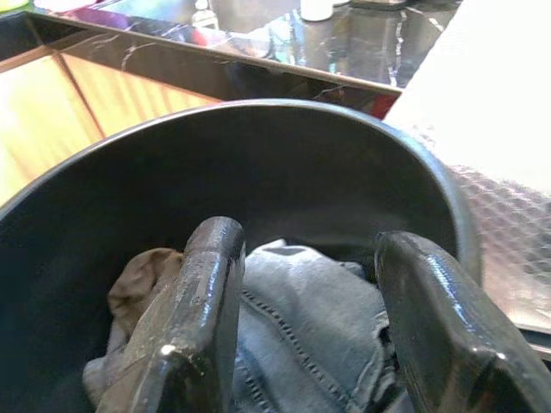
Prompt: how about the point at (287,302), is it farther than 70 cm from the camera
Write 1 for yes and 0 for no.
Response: 0

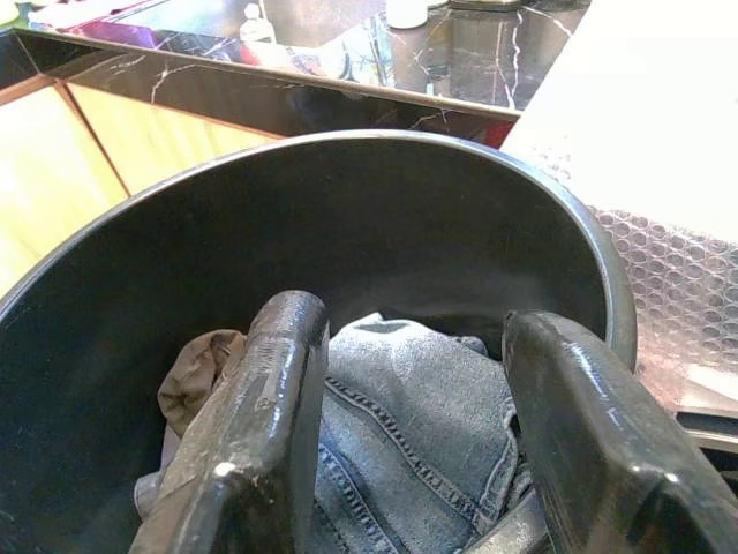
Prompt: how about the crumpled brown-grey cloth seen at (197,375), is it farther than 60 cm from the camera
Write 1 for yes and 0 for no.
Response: 0

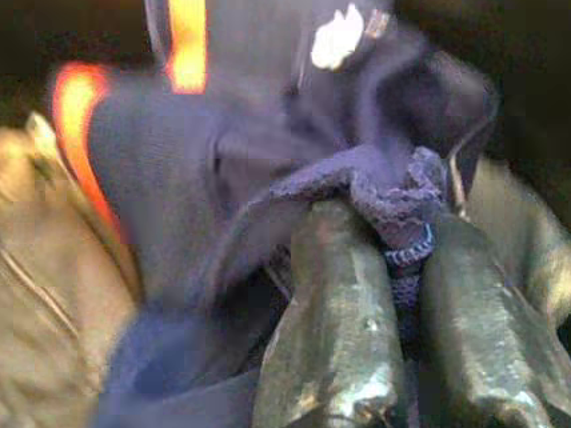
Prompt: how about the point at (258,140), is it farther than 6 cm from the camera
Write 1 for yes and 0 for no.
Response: 1

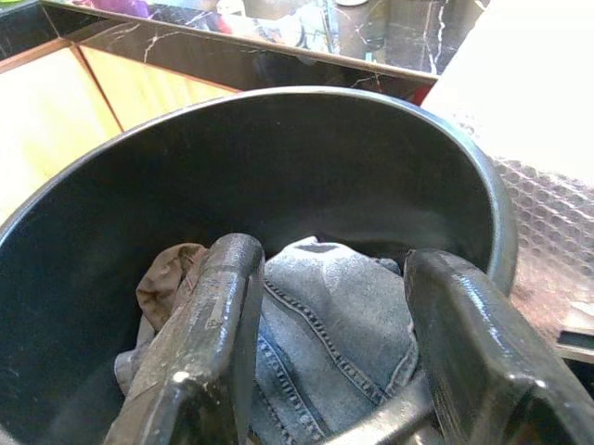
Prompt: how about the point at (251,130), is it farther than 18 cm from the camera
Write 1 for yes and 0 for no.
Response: 1

